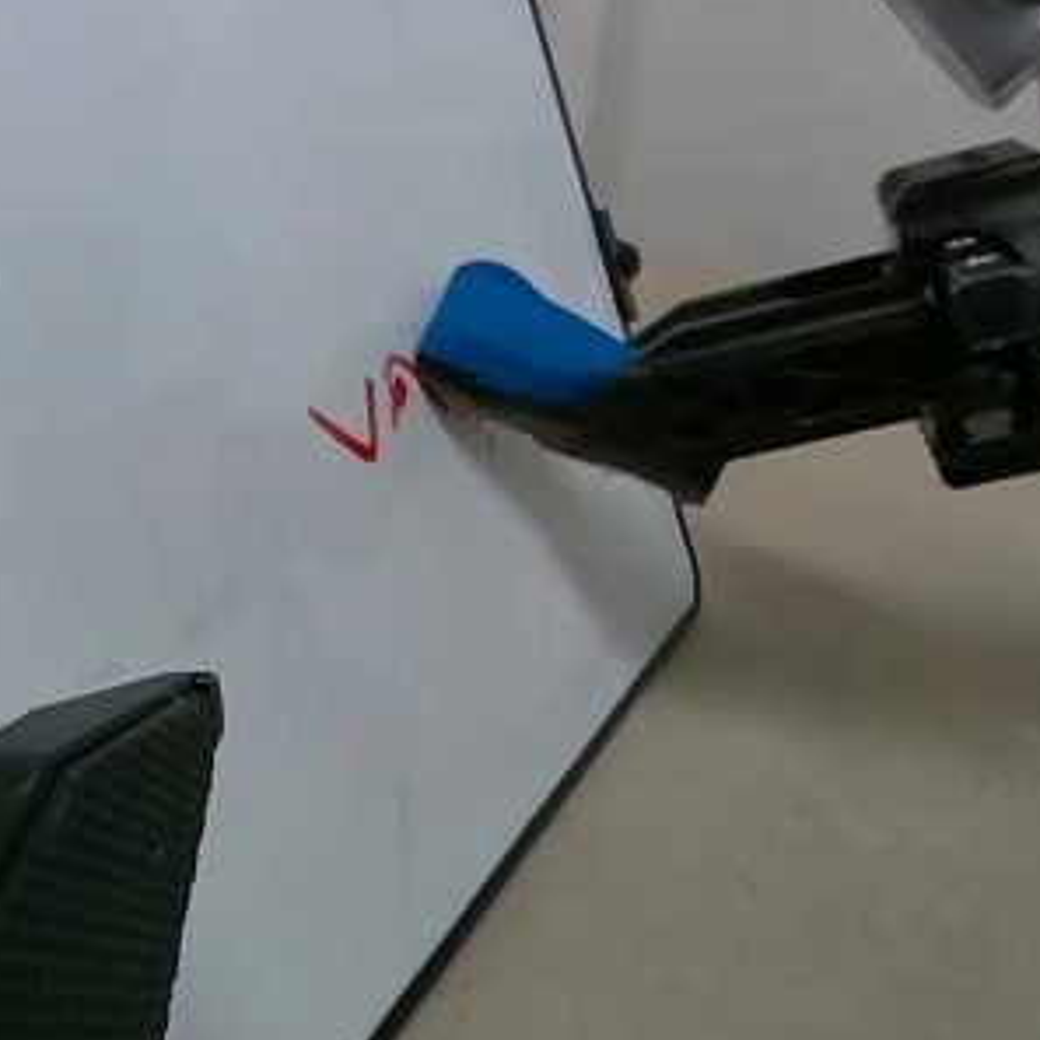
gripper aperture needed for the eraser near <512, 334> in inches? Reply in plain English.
Looks like 0.9 in.
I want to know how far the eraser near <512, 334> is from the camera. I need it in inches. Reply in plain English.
Maybe 10.9 in.
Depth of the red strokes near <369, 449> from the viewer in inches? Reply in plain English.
About 10.2 in.
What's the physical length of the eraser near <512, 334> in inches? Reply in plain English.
Around 1.5 in, longest side.
